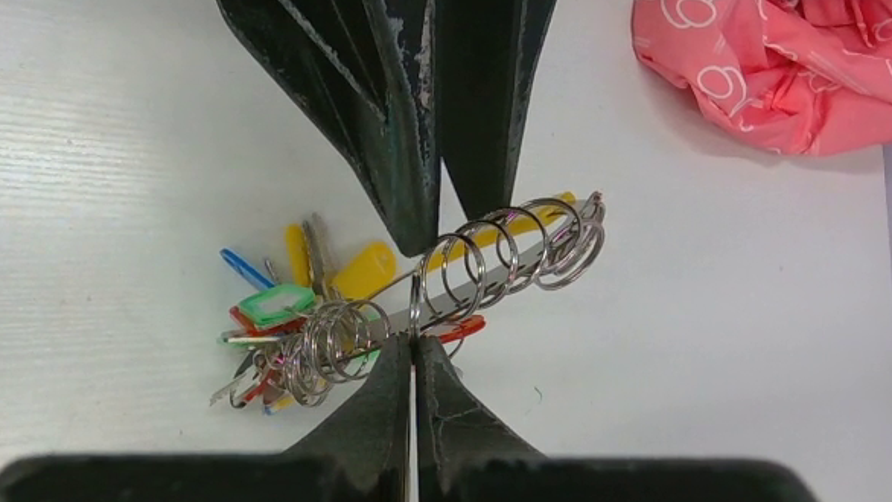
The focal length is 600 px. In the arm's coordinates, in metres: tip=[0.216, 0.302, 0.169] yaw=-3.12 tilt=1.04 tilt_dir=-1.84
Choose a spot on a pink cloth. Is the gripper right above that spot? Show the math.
Pink cloth: at (777, 12)
Where the gripper would land: (275, 339)
Offset right in the picture: about 0.340 m
Offset up in the picture: about 0.229 m
Picture right, in the arm's axes = (cos(yaw), sin(yaw)) = (cos(-3.12), sin(-3.12)) = (-1.000, -0.022)
Picture up, in the arm's axes = (-sin(yaw), cos(yaw)) = (0.022, -1.000)
Move = offset right * picture right + offset up * picture up = 0.340 * (-1.000, -0.022) + 0.229 * (0.022, -1.000) = (-0.335, -0.236) m
New position = tip + move = (0.216, 0.302) + (-0.335, -0.236) = (-0.119, 0.066) m
Length of the move = sqrt((-0.335)^2 + (-0.236)^2) = 0.410 m
Lined up (within 0.02 m)? 0.410 >= 0.02, so no
